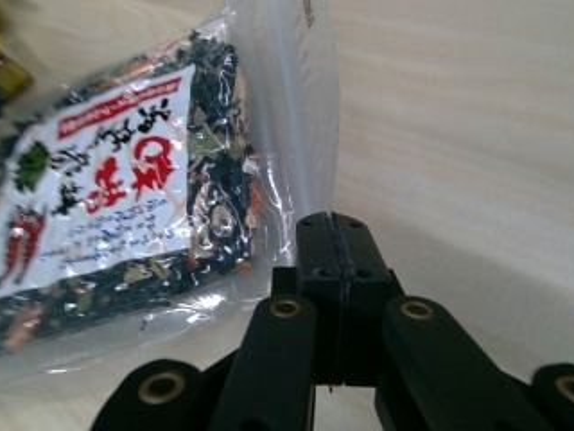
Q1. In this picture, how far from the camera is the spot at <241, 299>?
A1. ~154 millimeters

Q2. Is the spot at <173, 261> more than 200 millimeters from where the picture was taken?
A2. no

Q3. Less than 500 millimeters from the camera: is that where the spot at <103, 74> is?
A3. yes

